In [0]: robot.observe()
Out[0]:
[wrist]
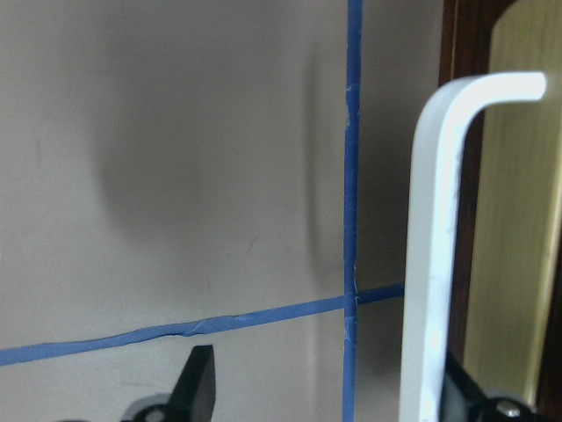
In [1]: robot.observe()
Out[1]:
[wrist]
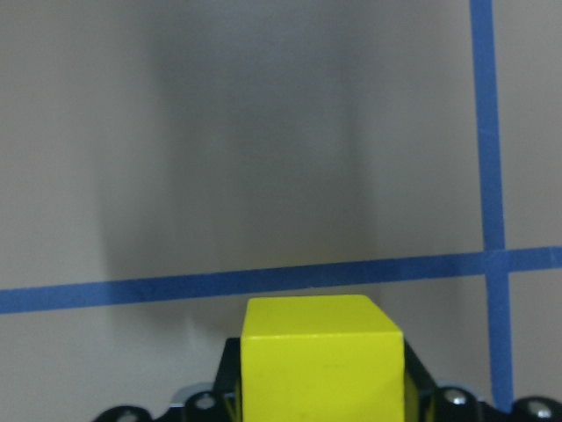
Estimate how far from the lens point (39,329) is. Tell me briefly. Approximately 16.6 cm.
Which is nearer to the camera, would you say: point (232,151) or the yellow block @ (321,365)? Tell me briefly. The yellow block @ (321,365) is the nearer one.
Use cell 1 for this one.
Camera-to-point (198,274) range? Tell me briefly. That's 16.9 cm.
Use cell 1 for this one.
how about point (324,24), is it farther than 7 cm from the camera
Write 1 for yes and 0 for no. 1
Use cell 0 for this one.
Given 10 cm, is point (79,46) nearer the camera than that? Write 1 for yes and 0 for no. 0
